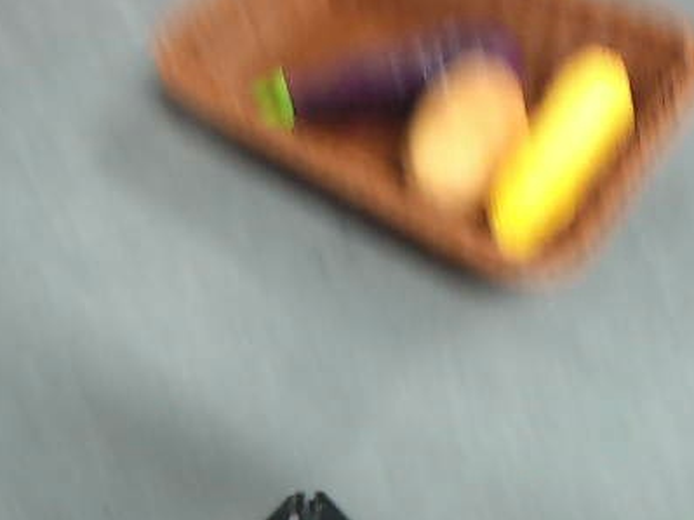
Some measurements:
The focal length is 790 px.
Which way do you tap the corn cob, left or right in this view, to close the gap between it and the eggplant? left
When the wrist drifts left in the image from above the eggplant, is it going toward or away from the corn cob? away from
